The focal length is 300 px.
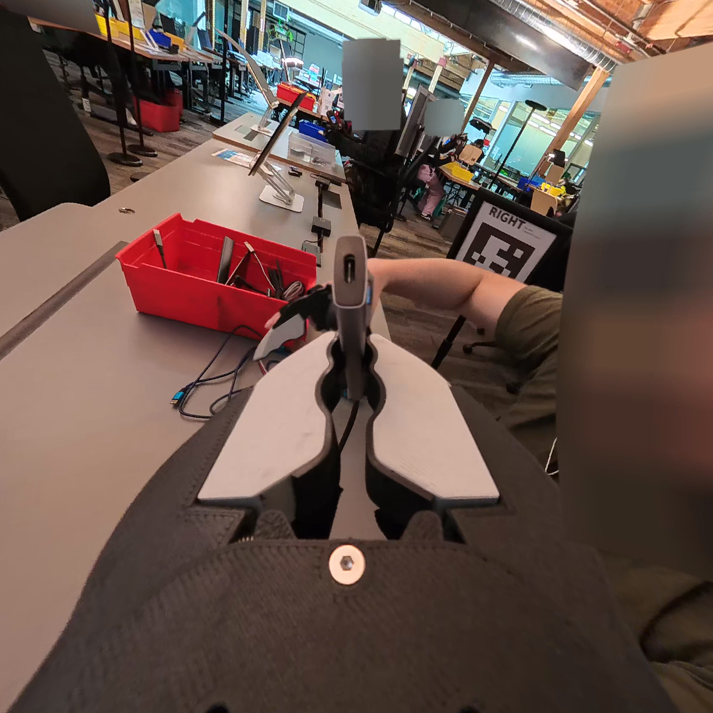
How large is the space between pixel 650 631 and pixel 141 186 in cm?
135.5

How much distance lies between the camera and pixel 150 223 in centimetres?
77.9

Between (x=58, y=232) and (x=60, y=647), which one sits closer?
(x=60, y=647)

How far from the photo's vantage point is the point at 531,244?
2.417 ft

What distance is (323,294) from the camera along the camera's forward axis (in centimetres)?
36.7

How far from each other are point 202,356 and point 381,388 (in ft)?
1.525

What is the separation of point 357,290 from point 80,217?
86.8 centimetres

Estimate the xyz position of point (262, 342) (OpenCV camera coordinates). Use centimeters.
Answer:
(-12.2, -1.8, 38.9)

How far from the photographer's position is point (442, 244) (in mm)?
3961

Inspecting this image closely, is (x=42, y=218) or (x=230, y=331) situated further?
(x=42, y=218)

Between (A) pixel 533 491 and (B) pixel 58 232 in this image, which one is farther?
(B) pixel 58 232

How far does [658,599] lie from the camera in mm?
253

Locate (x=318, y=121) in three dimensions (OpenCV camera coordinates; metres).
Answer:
(-0.436, -2.715, 3.457)

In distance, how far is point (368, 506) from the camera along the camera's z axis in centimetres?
39.1

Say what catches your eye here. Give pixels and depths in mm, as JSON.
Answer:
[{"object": "grey hub", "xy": [350, 308], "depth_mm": 87}, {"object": "red bin", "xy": [216, 285], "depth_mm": 461}]

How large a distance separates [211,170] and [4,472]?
1307mm

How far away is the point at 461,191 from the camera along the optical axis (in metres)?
4.941

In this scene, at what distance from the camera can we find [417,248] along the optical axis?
3.524m
